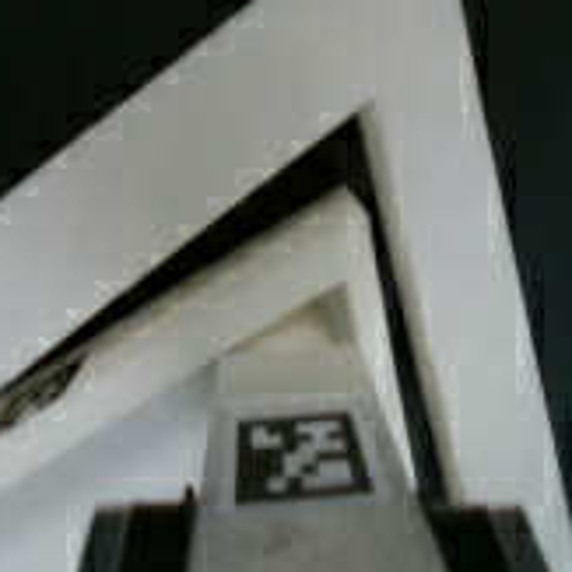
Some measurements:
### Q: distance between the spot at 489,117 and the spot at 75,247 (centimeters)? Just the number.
10

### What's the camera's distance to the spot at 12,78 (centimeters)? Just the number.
14

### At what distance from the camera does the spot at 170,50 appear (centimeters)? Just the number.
14

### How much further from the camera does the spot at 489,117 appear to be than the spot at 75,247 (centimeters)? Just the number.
3

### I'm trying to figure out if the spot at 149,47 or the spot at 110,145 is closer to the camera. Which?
spot at 110,145

